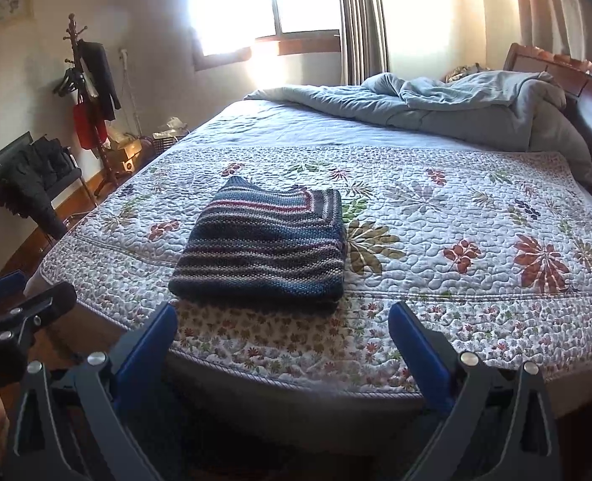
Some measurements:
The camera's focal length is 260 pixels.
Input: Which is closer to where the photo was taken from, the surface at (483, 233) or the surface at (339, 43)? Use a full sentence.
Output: The nearer to the camera, of the surface at (483, 233) and the surface at (339, 43), is the surface at (483, 233).
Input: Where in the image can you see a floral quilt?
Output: (471, 228)
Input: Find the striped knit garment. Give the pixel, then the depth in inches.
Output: (268, 242), 15.4 inches
